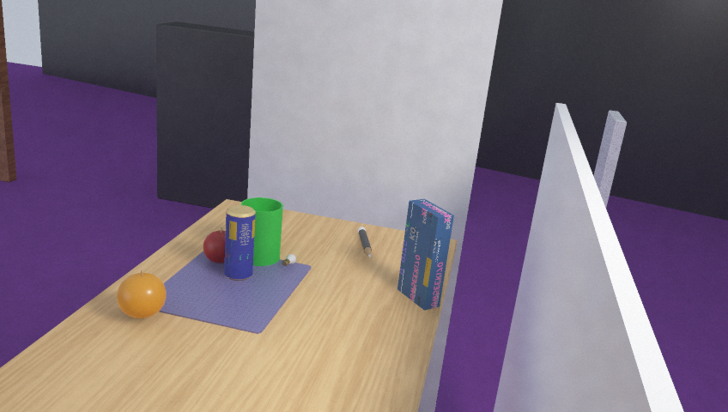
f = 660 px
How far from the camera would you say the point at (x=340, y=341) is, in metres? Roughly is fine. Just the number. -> 1.1
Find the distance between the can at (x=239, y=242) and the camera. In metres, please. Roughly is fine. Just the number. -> 1.2
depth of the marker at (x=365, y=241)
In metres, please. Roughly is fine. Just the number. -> 1.4
